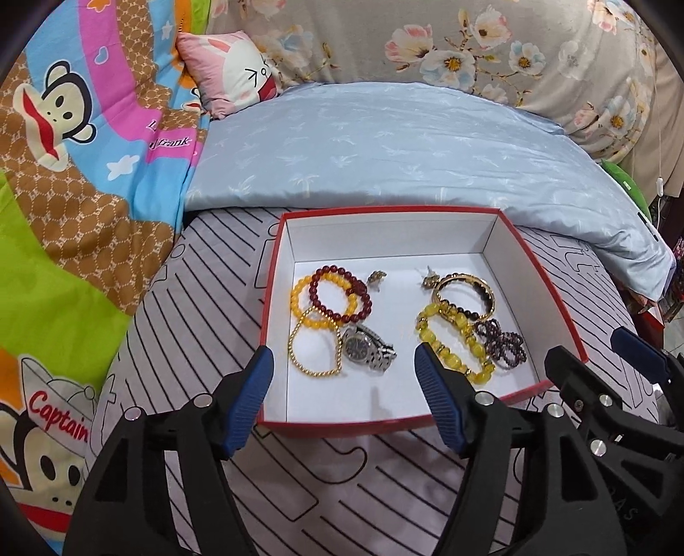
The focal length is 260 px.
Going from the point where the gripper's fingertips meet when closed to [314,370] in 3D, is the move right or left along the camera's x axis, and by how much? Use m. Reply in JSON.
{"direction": "left", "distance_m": 0.022}

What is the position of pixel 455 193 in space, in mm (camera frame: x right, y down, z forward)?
(146, -109, 307)

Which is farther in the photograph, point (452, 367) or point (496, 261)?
point (496, 261)

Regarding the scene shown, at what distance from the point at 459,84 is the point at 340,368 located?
110.4 cm

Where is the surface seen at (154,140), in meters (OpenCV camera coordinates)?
(-0.367, -0.270, 0.364)

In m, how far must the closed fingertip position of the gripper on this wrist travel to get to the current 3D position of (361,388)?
0.079

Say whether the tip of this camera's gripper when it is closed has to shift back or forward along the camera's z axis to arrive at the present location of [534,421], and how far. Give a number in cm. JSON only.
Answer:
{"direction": "back", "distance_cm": 7.1}

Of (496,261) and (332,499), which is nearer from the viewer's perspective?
(332,499)

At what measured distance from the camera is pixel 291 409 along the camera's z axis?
0.585 ft

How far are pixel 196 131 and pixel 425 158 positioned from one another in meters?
0.452

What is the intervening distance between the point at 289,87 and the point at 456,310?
1.029 m

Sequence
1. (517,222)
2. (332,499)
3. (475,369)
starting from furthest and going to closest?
(517,222) → (475,369) → (332,499)

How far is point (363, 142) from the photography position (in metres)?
0.418

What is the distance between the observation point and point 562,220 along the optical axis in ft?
0.962

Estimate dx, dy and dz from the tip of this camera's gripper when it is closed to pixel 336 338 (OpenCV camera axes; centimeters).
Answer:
(-0.4, 1.6, 8.7)

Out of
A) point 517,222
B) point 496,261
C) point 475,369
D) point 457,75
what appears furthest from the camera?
point 457,75

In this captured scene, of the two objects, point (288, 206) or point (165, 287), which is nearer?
point (165, 287)

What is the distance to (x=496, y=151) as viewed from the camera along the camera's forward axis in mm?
437

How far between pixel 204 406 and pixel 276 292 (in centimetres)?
12.9

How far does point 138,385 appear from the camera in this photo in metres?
0.178

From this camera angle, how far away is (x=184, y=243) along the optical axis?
12.14 inches

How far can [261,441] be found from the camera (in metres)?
0.161

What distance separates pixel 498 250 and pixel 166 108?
2.288 feet

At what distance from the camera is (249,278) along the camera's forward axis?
26.5 centimetres

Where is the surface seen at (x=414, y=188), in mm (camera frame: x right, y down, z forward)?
(92, -114, 314)

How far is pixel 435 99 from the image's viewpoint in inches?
27.84

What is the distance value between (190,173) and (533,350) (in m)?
0.517
